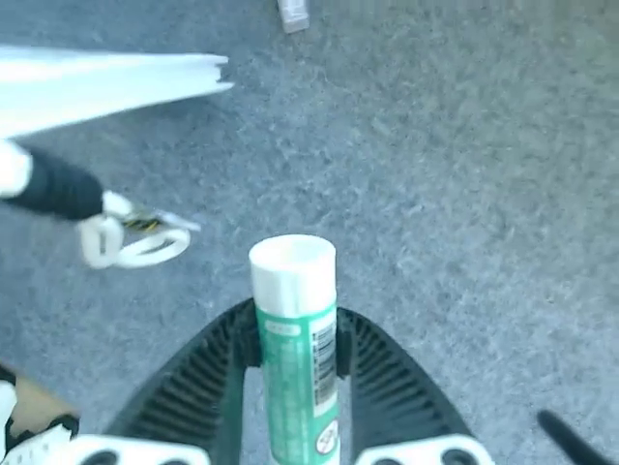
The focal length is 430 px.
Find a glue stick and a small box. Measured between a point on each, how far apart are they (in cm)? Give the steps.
Glue stick: at (295, 339), depth ≈ 11.3 cm
Small box: at (292, 15), depth ≈ 28.8 cm
Gap in the image plane ≈ 17.1 cm
Depth gap = 28.8 - 11.3 = 17.5 cm
Total distance = sqrt(gap in the image plane^2 + depth gap^2) = sqrt(17.1^2 + 17.5^2) = 24.5 cm
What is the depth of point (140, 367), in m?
0.29
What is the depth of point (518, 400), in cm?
28.3
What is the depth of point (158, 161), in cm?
29.0
